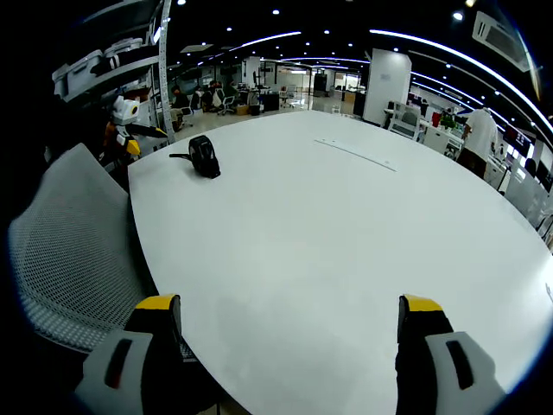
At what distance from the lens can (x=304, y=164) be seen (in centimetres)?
45.8

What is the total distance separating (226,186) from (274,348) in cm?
31.7

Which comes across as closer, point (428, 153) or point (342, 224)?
point (342, 224)

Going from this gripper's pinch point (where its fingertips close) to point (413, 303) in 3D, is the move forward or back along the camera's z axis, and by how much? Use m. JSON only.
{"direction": "back", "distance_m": 0.049}

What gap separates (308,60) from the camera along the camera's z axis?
5.115 m

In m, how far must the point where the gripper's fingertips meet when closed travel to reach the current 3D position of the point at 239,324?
0.092

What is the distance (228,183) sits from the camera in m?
0.382

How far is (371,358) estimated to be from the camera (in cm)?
13.4

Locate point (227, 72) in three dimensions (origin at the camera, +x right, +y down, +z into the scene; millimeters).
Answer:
(-1997, -5041, 4966)

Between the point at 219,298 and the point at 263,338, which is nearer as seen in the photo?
the point at 263,338

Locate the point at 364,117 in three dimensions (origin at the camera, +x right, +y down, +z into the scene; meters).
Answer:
(2.441, -2.862, 4.609)

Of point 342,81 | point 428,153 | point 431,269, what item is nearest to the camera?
point 431,269

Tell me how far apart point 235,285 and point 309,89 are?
21.997ft

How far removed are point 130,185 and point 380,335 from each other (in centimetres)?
65.4

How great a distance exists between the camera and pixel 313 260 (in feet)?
0.788

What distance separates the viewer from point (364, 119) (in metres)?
4.650

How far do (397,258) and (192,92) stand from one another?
6.787 meters

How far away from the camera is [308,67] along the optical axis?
5114 mm

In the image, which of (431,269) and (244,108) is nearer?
(431,269)

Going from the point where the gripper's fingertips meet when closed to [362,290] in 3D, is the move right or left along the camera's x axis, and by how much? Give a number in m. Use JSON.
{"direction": "right", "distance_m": 0.097}

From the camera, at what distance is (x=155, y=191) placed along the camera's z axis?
1.202 feet

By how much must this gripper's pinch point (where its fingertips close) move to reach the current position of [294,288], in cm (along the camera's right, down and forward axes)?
(0.9, 3.1, 8.3)

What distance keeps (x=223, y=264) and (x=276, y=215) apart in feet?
0.397

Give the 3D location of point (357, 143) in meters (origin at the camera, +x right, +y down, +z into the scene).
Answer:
(0.281, -0.259, 0.622)

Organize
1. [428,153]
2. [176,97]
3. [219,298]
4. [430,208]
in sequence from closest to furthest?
[219,298], [430,208], [428,153], [176,97]

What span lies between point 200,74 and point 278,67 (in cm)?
282.2

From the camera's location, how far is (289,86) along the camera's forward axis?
504.8 cm
